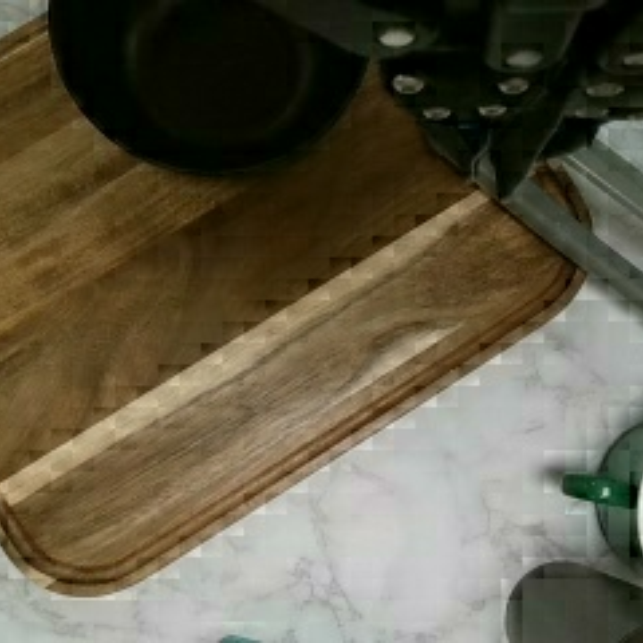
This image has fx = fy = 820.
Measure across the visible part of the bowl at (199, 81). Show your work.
True span ≈ 15.0 cm
Edges: (68, 87), (354, 87)
Apparent span = 354 - 68 = 286 px
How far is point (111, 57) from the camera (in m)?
0.47
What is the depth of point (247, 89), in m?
0.49
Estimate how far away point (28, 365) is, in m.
0.48
